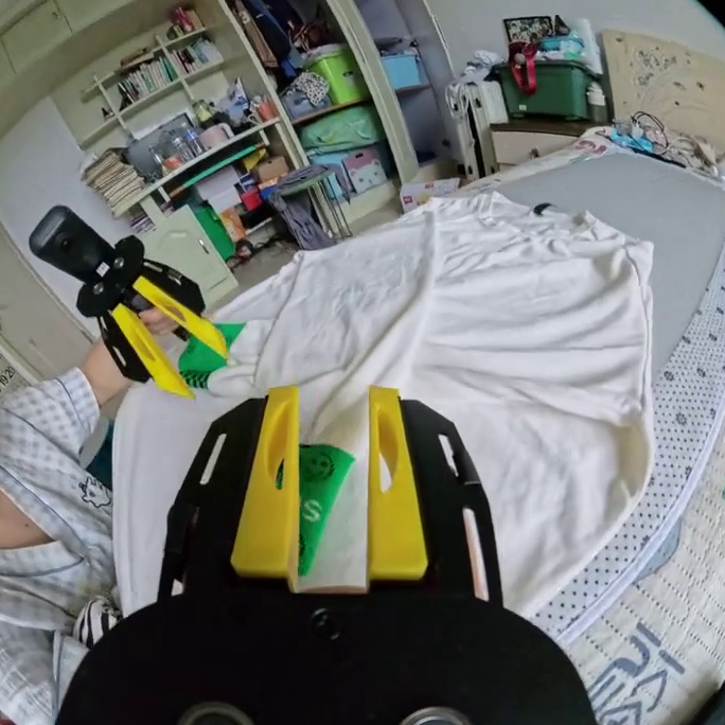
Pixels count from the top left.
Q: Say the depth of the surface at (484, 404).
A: Looks like 21.3 cm.
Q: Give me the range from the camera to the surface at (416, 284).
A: About 35.2 cm from the camera.
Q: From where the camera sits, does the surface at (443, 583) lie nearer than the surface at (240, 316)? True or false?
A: True
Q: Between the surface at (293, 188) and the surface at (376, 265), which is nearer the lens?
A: Looks like the surface at (376, 265).
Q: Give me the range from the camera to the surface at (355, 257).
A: Close to 46.7 cm.
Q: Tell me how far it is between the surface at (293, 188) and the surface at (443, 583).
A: Roughly 170.2 cm.
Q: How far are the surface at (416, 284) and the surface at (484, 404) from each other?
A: Roughly 18.8 cm in a straight line.
